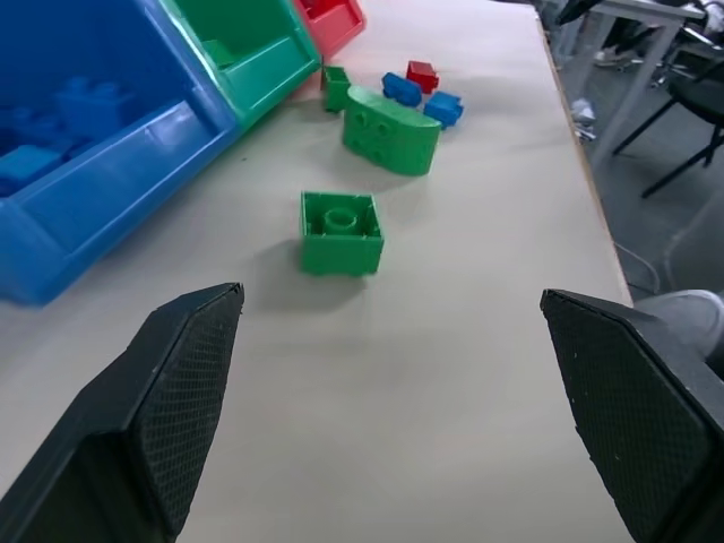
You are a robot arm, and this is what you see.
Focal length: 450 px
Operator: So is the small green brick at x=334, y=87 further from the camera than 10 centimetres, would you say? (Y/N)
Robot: Y
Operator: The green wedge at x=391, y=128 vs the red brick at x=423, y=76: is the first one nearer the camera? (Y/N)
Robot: Y
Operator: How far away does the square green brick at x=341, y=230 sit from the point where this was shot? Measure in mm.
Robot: Looking through the camera, the square green brick at x=341, y=230 is about 177 millimetres away.
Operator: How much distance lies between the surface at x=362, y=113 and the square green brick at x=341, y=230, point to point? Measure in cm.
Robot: Straight-line distance, the surface at x=362, y=113 to the square green brick at x=341, y=230: 10.2 centimetres.
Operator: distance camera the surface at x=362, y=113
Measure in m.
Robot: Seen from the camera, the surface at x=362, y=113 lies at a depth of 0.249 metres.
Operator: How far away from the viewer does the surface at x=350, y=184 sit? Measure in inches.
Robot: From the viewpoint of this photo, the surface at x=350, y=184 is 9.6 inches away.
